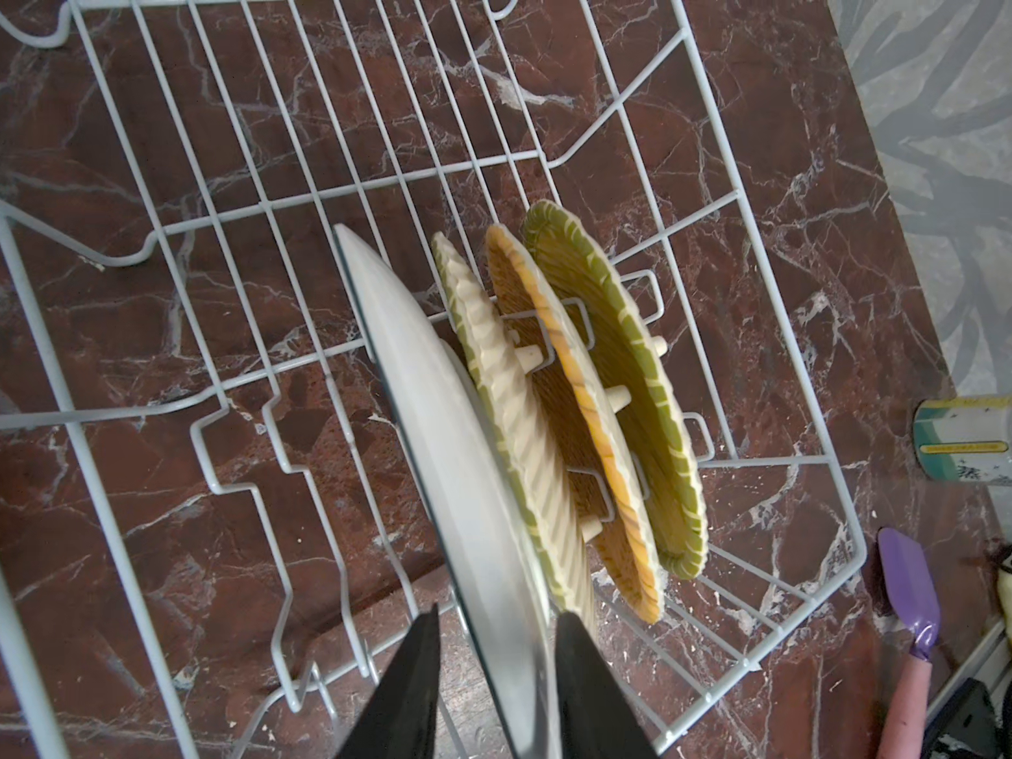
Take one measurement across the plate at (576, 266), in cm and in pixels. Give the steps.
True size ≈ 13.9 cm
Edges: (553, 202), (705, 559)
Size in pixels = √((705 − 553)² + (559 − 202)²) = 388 px
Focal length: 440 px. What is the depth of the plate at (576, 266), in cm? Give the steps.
Distance from the camera = focal length × true size / size in pixels = 440 × 13.9 / 388 = 15.8 cm
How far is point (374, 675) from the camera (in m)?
0.249
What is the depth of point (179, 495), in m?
0.227
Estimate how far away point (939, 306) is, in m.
0.545
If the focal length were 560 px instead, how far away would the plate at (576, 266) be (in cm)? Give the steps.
Distance from the camera = focal length × true size / size in pixels = 560 × 13.9 / 388 = 20.1 cm
